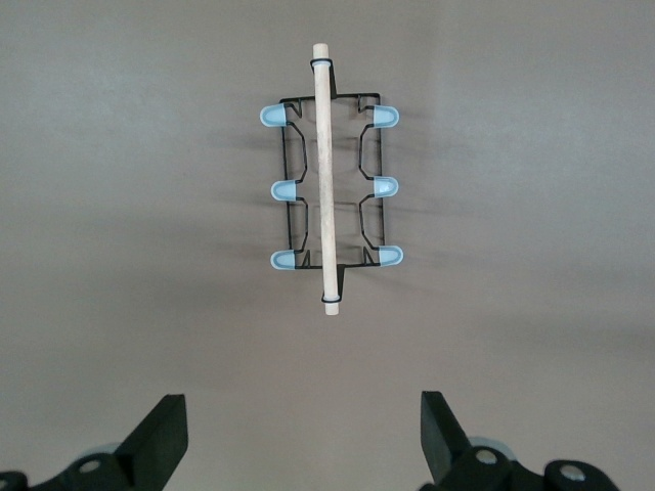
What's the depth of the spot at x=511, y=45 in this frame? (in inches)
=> 19.6 in.
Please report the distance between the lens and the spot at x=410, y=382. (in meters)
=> 0.588 m.
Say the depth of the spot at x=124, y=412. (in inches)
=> 24.4 in.
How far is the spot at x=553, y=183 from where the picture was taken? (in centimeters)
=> 52.5 cm.
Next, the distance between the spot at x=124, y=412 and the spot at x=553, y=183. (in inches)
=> 28.3 in.
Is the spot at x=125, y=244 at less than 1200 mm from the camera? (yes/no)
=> Yes.
